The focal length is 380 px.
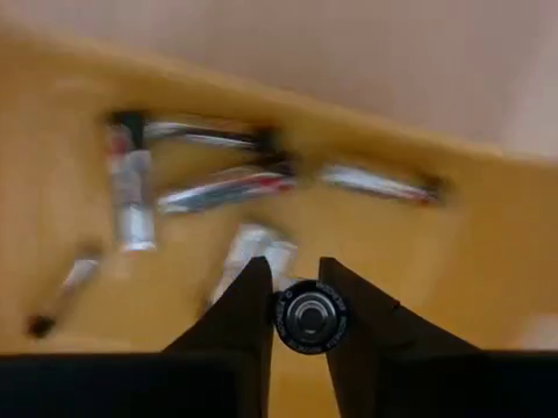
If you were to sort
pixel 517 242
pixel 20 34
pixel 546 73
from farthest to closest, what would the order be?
pixel 517 242, pixel 546 73, pixel 20 34

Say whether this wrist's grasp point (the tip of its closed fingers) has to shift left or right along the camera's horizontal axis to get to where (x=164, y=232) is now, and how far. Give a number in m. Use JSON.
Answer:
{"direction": "left", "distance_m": 0.052}

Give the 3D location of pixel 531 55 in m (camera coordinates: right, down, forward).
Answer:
(0.102, -0.062, 0.155)

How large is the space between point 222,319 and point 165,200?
0.087 meters

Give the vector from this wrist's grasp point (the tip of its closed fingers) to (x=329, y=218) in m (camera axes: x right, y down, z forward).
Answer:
(0.016, -0.016, 0.054)

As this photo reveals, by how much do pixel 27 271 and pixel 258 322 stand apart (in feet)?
0.406

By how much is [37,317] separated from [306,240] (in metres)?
0.119

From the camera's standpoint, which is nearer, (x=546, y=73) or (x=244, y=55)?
(x=244, y=55)

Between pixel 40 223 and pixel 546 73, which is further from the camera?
pixel 546 73

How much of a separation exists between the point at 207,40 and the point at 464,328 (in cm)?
18.8

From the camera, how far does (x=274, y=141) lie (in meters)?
0.147

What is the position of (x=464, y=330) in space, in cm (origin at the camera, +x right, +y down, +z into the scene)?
(9.9, 6.5, 20.3)

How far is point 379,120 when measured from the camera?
153mm

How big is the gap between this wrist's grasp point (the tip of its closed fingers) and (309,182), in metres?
0.056

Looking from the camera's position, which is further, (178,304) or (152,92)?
(178,304)

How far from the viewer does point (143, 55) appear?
0.420ft

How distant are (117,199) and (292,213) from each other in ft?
0.228

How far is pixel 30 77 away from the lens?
12.4cm

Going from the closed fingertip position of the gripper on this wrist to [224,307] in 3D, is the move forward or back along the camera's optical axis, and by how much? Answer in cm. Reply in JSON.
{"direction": "back", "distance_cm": 3.6}

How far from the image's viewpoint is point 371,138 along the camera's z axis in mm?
155

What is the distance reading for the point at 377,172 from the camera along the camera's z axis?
15.9 centimetres

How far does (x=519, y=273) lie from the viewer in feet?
0.644

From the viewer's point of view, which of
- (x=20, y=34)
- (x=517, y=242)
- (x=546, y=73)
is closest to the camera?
(x=20, y=34)

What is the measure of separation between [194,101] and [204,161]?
2.3 centimetres

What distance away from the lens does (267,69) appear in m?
0.138

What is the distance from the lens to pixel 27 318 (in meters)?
0.153

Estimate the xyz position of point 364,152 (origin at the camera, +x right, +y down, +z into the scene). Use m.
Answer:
(0.035, -0.023, 0.157)
